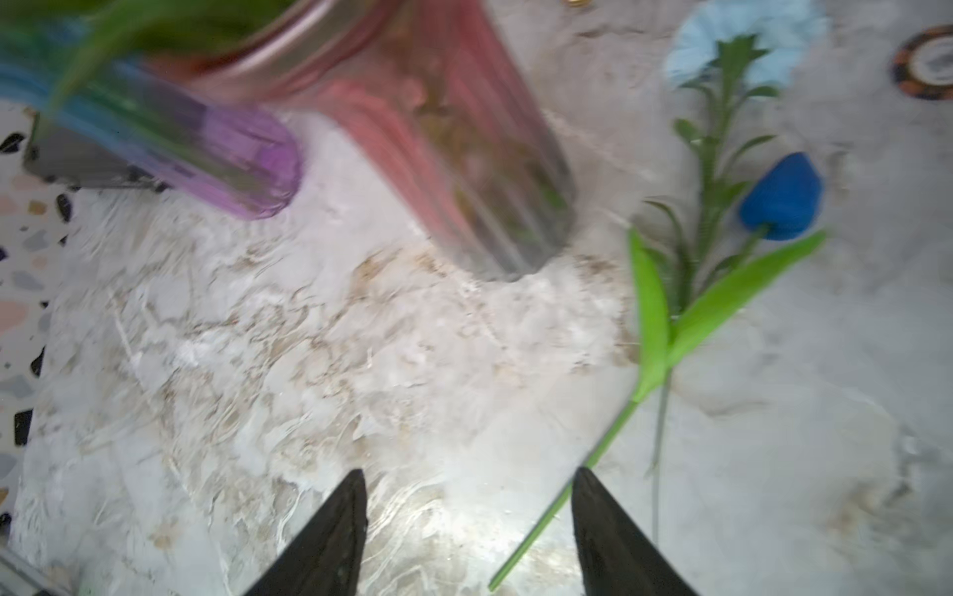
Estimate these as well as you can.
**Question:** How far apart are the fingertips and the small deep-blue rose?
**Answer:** 8.2 in

